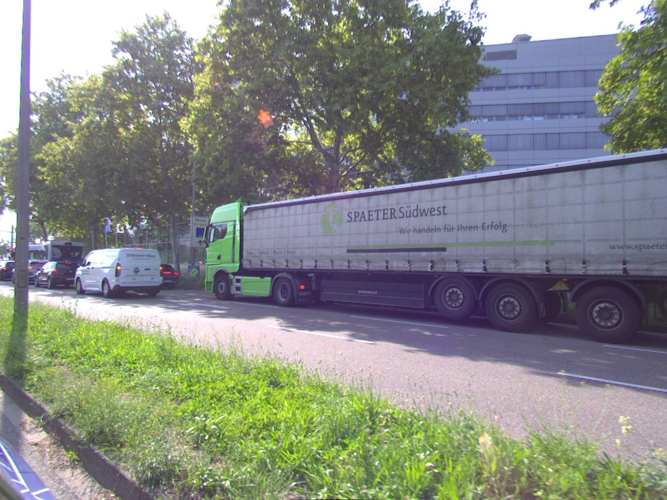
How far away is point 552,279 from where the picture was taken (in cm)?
882

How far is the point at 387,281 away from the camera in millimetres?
11695

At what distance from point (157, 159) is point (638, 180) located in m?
27.4

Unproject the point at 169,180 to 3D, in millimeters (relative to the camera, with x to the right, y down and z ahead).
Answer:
(-11451, -4719, 29237)

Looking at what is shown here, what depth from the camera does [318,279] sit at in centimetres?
1305

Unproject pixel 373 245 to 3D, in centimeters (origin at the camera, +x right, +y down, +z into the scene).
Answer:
(110, -13, 1140)

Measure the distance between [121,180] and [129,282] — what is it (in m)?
12.6

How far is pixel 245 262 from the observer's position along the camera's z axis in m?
15.1

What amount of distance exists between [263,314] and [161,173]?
2317 cm

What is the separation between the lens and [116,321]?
9994 mm

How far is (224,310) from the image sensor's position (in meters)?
12.7

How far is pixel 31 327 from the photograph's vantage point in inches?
275

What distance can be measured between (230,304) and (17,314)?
7656 millimetres

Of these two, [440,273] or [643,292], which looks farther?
[440,273]

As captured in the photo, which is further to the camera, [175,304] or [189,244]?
[189,244]

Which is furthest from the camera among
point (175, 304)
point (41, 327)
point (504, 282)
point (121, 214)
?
point (121, 214)

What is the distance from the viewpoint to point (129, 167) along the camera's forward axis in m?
24.7

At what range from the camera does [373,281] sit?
11.9 m

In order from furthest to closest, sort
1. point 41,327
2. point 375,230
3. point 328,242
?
point 328,242 → point 375,230 → point 41,327

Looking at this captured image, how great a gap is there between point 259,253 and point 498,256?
27.2 ft

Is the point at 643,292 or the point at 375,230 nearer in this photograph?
the point at 643,292

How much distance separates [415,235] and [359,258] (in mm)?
1819

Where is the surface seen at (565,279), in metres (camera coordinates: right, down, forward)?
(4.67, 0.57, 8.32)
